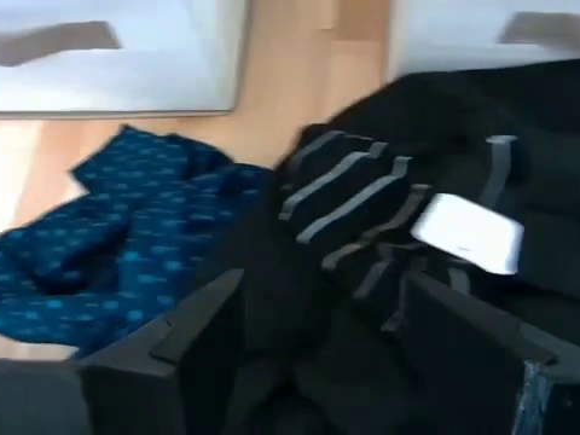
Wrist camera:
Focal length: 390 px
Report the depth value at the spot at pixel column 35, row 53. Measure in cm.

The spot at pixel column 35, row 53 appears at a camera distance of 29.6 cm.

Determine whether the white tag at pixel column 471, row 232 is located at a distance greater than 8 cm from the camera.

yes

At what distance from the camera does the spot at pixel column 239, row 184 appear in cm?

From the viewpoint of this photo, the spot at pixel column 239, row 184 is 26.9 cm away.

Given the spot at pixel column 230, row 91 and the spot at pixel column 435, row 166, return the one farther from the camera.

Comparing the spot at pixel column 435, row 166 and the spot at pixel column 230, row 91, the more distant object is the spot at pixel column 230, row 91.

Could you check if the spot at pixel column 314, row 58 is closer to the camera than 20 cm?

no

